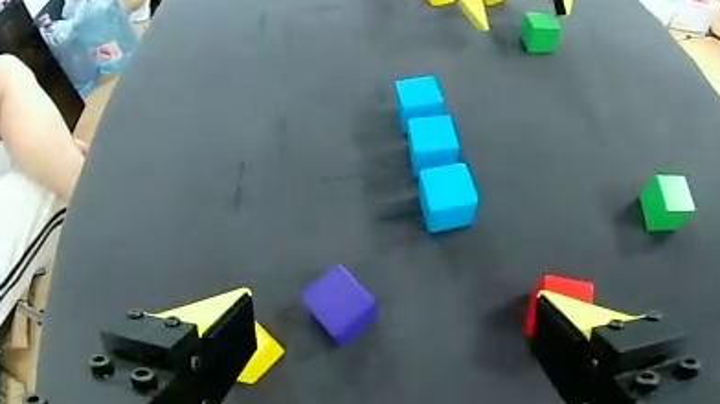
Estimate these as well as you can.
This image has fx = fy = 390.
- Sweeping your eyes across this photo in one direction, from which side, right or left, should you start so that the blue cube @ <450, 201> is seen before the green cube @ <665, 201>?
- Left.
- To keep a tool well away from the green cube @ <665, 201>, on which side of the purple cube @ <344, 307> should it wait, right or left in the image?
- Left.
